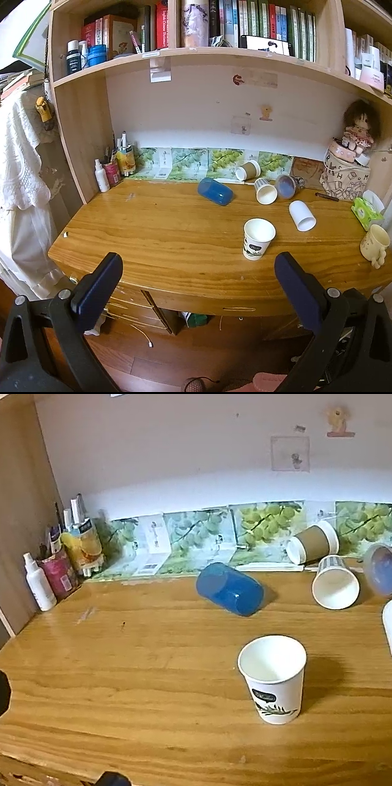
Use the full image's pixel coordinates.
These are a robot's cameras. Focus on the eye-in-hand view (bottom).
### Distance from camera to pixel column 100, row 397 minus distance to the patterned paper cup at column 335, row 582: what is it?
16.0 centimeters

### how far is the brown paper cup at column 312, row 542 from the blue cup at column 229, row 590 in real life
19.7 centimeters

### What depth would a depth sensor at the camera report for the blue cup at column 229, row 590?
59.2 centimeters

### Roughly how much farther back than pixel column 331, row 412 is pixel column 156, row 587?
16.5 centimeters

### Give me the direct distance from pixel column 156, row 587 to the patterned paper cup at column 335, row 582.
35.8 centimeters

